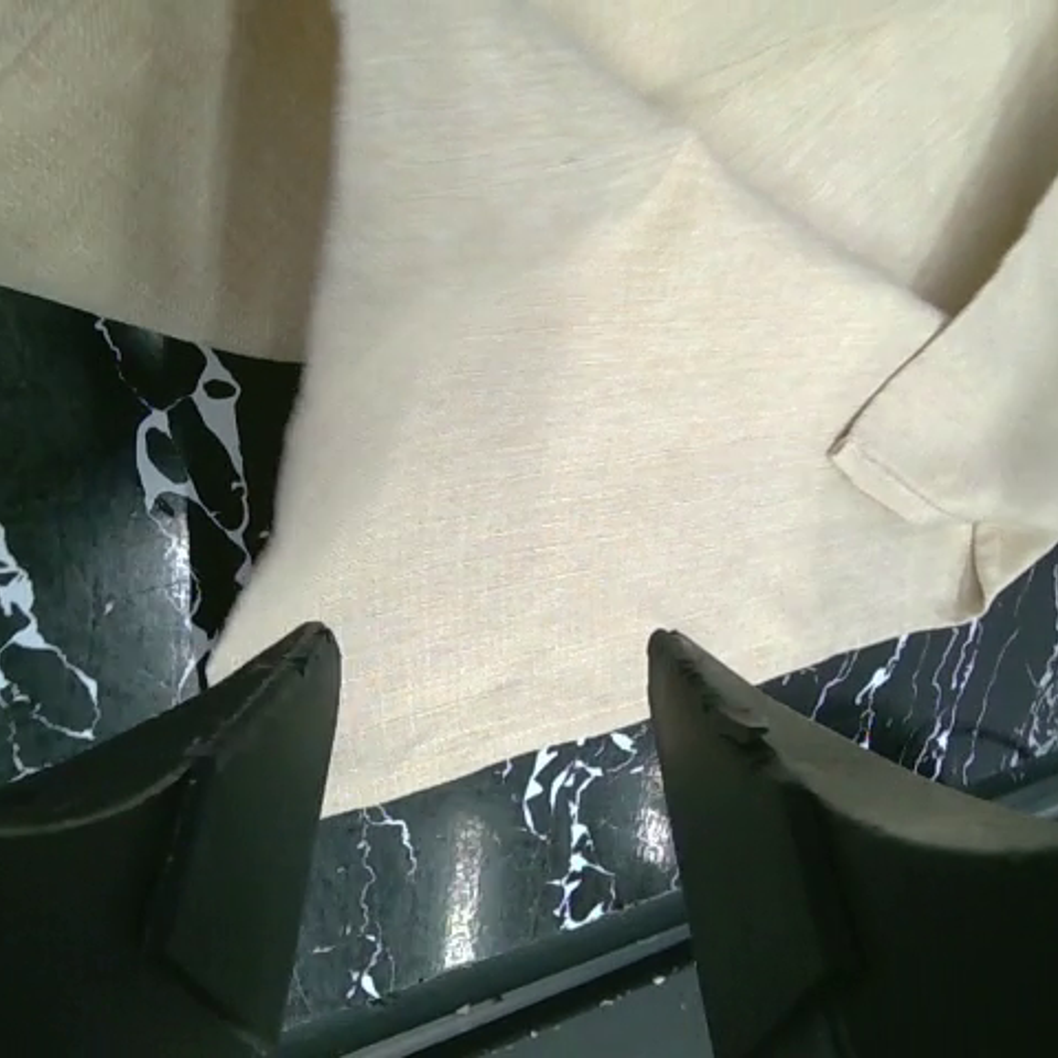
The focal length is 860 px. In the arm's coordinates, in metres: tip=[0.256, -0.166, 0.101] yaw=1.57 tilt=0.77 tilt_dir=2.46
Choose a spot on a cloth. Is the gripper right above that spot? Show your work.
Cloth: at (699, 309)
Going straight down, the gripper lands at: (323, 522)
Error right in the picture ≈ 0.123 m
Error up in the picture ≈ 0.053 m
Picture right, in the arm's axes = (cos(yaw), sin(yaw)) = (cos(1.57), sin(1.57)) = (0.001, 1.000)
Picture up, in the arm's axes = (-sin(yaw), cos(yaw)) = (-1.000, 0.001)
Move = error right * picture right + error up * picture up = 0.123 * (0.001, 1.000) + 0.053 * (-1.000, 0.001) = (-0.053, 0.123) m
Goal = tip + move = (0.256, -0.166) + (-0.053, 0.123) = (0.203, -0.043) m
Length of the move = sqrt((-0.053)^2 + 0.123^2) = 0.134 m
Lined up (within 0.02 m)? 0.134 >= 0.02, so no
